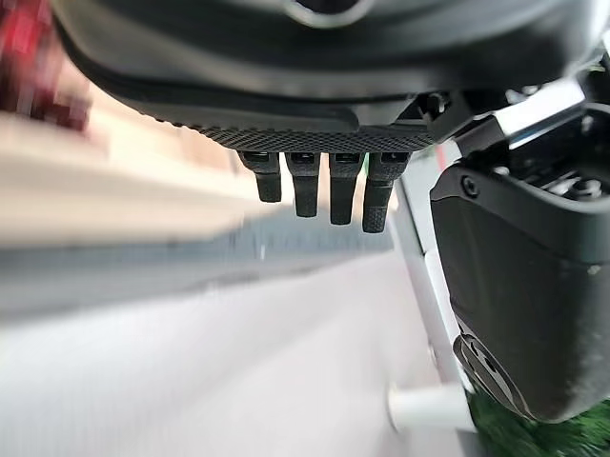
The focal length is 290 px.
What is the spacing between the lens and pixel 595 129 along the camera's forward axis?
65 mm

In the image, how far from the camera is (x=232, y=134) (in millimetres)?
82

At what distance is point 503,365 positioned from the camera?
10.3cm

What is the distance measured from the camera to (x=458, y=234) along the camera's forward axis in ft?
0.264

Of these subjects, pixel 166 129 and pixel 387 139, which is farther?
pixel 166 129

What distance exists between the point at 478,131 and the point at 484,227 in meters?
0.023

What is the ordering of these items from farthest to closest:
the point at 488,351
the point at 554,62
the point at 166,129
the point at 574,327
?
the point at 166,129
the point at 488,351
the point at 574,327
the point at 554,62

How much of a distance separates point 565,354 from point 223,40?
11.0 centimetres

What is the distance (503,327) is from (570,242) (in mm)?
43

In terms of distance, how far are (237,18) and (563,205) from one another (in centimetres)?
7.1

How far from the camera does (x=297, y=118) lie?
62 mm

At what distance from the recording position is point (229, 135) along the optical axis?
0.083 meters

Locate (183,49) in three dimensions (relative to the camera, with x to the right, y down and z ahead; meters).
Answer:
(-0.023, -0.032, 0.049)

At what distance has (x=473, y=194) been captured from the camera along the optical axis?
2.72 inches

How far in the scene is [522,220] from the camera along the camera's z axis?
0.061m

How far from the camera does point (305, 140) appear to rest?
0.086m

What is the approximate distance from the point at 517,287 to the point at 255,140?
86 millimetres

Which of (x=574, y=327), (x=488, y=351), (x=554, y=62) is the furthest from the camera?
(x=488, y=351)

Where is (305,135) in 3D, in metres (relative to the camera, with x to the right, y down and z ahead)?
(-0.004, -0.029, 0.083)

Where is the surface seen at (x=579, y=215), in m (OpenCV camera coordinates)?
(0.055, -0.005, 0.062)

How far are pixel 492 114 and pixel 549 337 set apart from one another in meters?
0.066

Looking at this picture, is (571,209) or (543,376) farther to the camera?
(543,376)

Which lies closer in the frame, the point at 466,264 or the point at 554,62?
the point at 554,62
